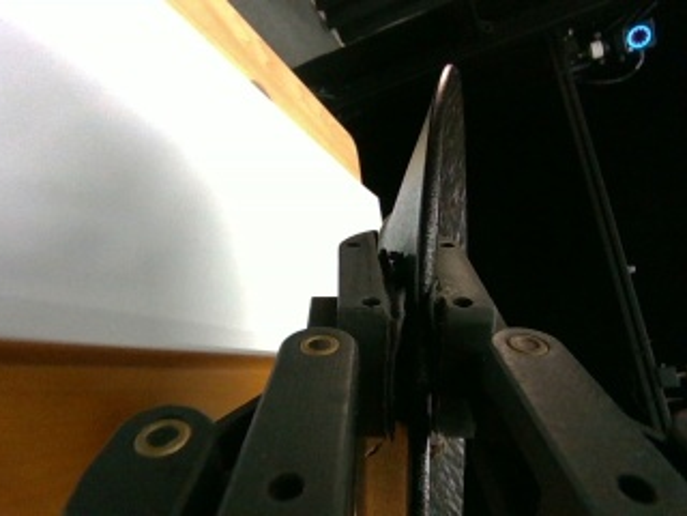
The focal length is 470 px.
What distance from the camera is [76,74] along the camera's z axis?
237 millimetres

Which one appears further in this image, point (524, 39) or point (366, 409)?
point (524, 39)

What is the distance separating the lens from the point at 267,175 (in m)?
0.391

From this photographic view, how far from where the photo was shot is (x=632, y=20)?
1.241 meters

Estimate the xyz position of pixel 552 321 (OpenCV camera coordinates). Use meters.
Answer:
(0.505, 0.153, 1.112)

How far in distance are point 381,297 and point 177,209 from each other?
227 millimetres

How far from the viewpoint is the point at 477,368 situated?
0.077 m

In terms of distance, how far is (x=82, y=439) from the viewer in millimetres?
195

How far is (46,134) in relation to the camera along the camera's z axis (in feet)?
0.704

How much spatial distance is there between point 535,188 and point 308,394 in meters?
1.256

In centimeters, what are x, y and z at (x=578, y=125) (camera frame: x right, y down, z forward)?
(59.9, -33.7, 117.2)

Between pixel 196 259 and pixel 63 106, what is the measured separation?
0.107 metres

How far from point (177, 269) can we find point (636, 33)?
1.450 meters

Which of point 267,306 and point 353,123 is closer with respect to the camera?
point 267,306

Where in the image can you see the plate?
(439,181)

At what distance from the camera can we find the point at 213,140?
33.3cm

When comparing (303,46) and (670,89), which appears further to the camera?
(303,46)

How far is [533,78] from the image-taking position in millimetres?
1273
